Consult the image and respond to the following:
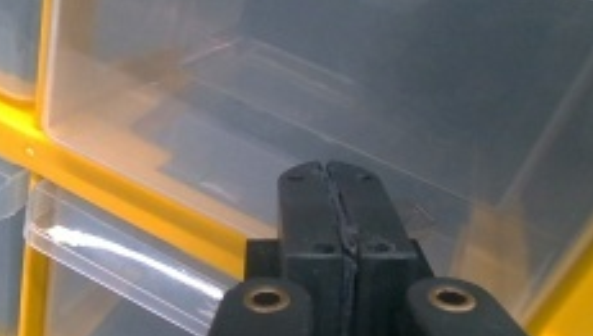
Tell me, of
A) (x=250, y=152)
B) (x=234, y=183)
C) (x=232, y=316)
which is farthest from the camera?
(x=234, y=183)

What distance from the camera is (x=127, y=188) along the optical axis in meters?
0.129

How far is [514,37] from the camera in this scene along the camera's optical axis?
91mm

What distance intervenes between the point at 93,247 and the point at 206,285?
0.030 metres

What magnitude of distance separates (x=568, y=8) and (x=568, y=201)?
0.034m

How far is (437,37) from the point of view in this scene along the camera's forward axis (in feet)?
0.314

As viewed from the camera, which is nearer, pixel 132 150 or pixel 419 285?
pixel 419 285

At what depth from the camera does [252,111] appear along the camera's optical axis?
10.1 cm

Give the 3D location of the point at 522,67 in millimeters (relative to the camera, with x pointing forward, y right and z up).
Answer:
(93, 37, 16)

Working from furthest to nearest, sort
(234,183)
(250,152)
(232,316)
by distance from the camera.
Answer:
(234,183) > (250,152) > (232,316)

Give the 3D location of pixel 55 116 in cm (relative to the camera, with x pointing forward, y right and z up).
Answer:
(13.0, -5.7, 1.2)

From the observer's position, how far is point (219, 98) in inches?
4.56

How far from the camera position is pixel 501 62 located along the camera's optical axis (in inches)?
3.70

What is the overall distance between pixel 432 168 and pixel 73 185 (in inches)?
3.42

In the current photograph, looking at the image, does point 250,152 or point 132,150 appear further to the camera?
point 132,150

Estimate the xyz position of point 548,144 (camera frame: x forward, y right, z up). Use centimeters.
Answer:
(9.8, 4.3, 0.4)

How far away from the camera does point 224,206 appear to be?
12.7 cm

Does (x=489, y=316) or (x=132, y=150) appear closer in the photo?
(x=489, y=316)

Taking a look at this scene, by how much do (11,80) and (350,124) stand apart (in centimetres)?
9.0

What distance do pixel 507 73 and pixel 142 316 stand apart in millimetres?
112

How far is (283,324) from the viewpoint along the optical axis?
0.219 feet

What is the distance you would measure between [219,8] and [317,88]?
0.080 ft

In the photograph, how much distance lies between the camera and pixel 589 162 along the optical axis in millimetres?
97
